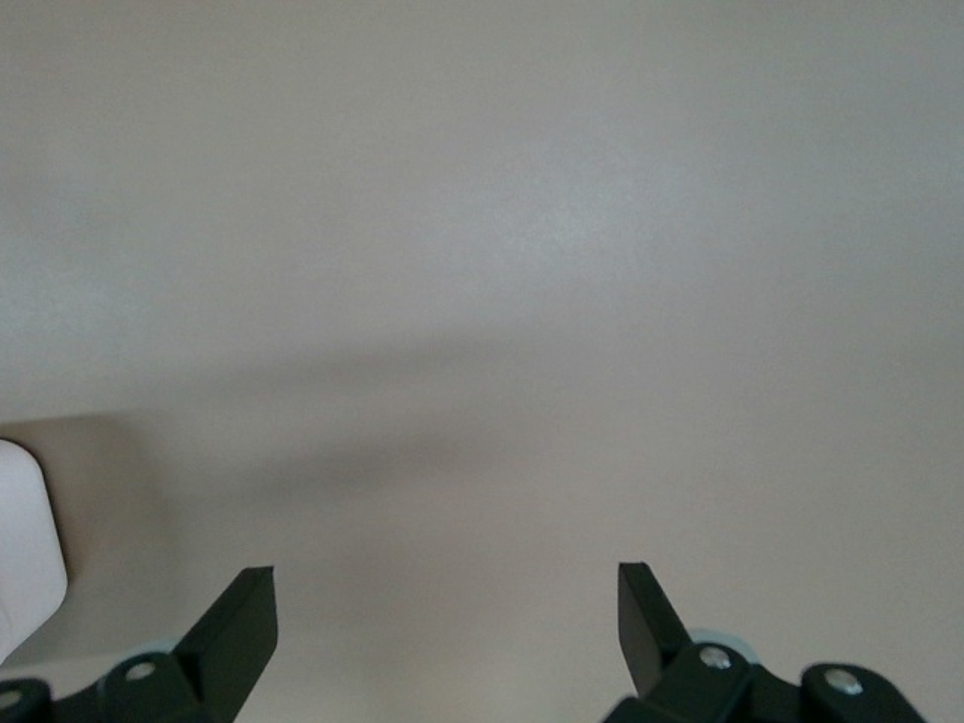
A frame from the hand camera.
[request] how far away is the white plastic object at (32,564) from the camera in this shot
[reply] 54.3 centimetres
